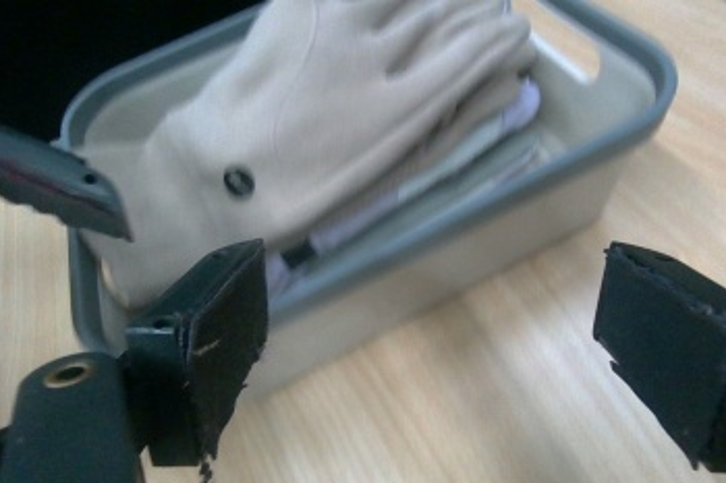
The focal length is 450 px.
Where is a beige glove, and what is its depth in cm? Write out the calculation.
Pixel: (337, 88)
Opposite edges: (236, 52), (349, 195)
Size in the image = √((349 - 236)² + (195 - 52)²) = 182 px
Actual size ≈ 8.2 cm
Distance from the camera = focal length · actual size / size in the image = 450 · 8.2 / 182 = 20.3 cm
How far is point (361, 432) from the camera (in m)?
0.219
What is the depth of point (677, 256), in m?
0.239
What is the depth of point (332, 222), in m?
0.210
